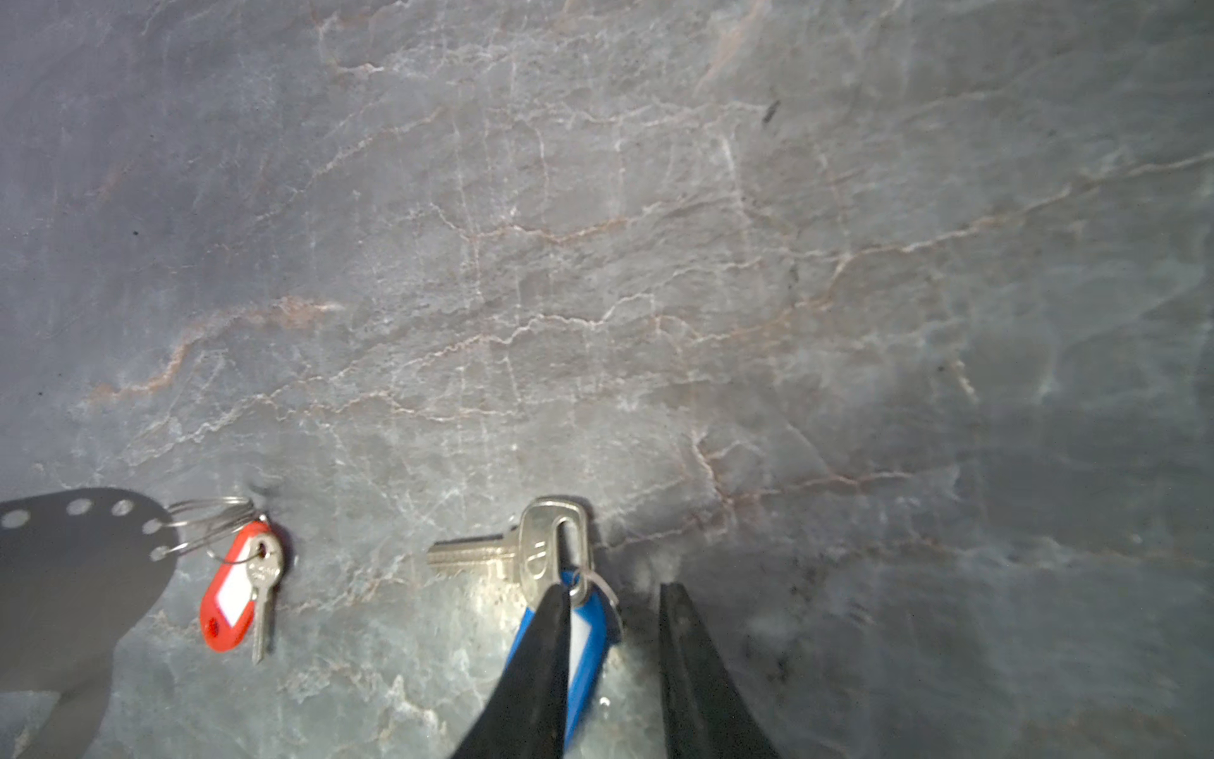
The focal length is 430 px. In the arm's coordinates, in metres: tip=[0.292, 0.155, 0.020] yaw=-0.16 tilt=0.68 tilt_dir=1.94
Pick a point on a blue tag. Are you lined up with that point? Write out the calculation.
Blue tag: at (585, 656)
Spot straight below the gripper: (620, 594)
Offset right in the image ≈ -0.007 m
Offset up in the image ≈ -0.011 m
Image right, in the arm's axes = (cos(yaw), sin(yaw)) = (cos(-0.16), sin(-0.16)) = (0.987, -0.159)
Image up, in the arm's axes = (-sin(yaw), cos(yaw)) = (0.159, 0.987)
Move = offset right × image right + offset up × image up = -0.007 × (0.987, -0.159) + (-0.011) × (0.159, 0.987) = (-0.009, -0.010) m
Goal = tip + move = (0.292, 0.155) + (-0.009, -0.010) = (0.283, 0.145) m
Length of the move = √((-0.009)² + (-0.010)²) = 0.013 m
Lined up (within 0.02 m)? 0.013 < 0.02, so yes
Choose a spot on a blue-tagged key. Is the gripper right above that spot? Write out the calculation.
Blue-tagged key: at (551, 546)
Spot straight below the gripper: (620, 594)
Offset right in the image ≈ -0.019 m
Offset up in the image ≈ 0.009 m
Image right, in the arm's axes = (cos(yaw), sin(yaw)) = (cos(-0.16), sin(-0.16)) = (0.987, -0.159)
Image up, in the arm's axes = (-sin(yaw), cos(yaw)) = (0.159, 0.987)
Move = offset right × image right + offset up × image up = -0.019 × (0.987, -0.159) + 0.009 × (0.159, 0.987) = (-0.017, 0.012) m
Goal = tip + move = (0.292, 0.155) + (-0.017, 0.012) = (0.275, 0.167) m
Length of the move = √((-0.017)² + 0.012²) = 0.021 m
Lined up (within 0.02 m)? 0.021 ≥ 0.02, so no
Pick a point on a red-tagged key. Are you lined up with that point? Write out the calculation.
Red-tagged key: at (264, 577)
Spot straight below the gripper: (620, 594)
Offset right in the image ≈ -0.133 m
Offset up in the image ≈ -0.013 m, after correcting for the viewing angle (in raw pixels, the point is above the landing spot)
Image right, in the arm's axes = (cos(yaw), sin(yaw)) = (cos(-0.16), sin(-0.16)) = (0.987, -0.159)
Image up, in the arm's axes = (-sin(yaw), cos(yaw)) = (0.159, 0.987)
Move = offset right × image right + offset up × image up = -0.133 × (0.987, -0.159) + (-0.013) × (0.159, 0.987) = (-0.133, 0.008) m
Goal = tip + move = (0.292, 0.155) + (-0.133, 0.008) = (0.159, 0.163) m
Length of the move = √((-0.133)² + 0.008²) = 0.133 m
Lined up (within 0.02 m)? 0.133 ≥ 0.02, so no
